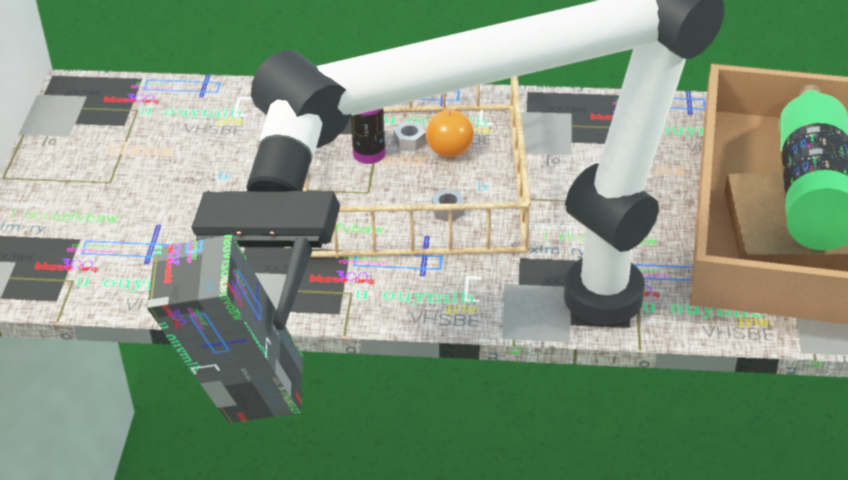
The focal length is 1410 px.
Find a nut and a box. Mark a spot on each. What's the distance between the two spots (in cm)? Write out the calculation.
Nut: at (409, 136), depth ≈ 192.4 cm
Box: at (225, 328), depth ≈ 122.2 cm
Difference in the image plane ≈ 26.6 cm
Depth difference = 192.4 - 122.2 = 70.2 cm
Distance = sqrt(difference in the image plane^2 + depth difference^2) = sqrt(26.6^2 + 70.2^2) = 75.1 cm
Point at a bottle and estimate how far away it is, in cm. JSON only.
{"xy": [815, 169], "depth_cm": 167.9}
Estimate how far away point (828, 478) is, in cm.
249.1
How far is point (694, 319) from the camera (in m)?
1.687
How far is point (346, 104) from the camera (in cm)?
142.9
